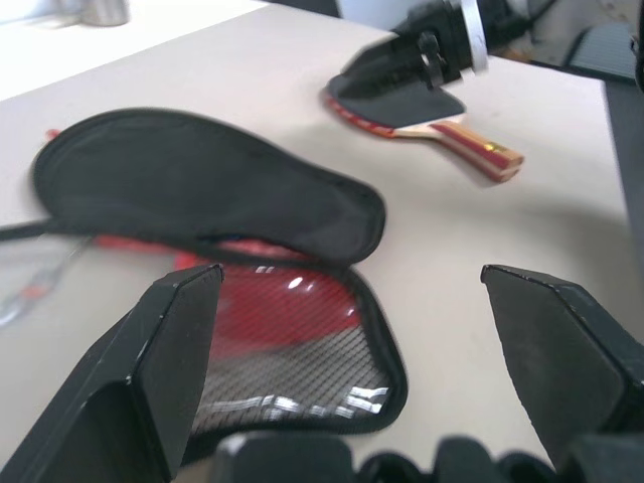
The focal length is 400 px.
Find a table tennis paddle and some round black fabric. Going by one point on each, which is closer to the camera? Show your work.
Table tennis paddle: at (424, 116), depth ≈ 44.4 cm
Round black fabric: at (329, 215), depth ≈ 31.0 cm
Compare the depths: 31.0 < 44.4
Closer to the camera: round black fabric
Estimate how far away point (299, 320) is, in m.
0.243
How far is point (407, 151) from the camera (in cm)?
41.7
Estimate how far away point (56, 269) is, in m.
0.253
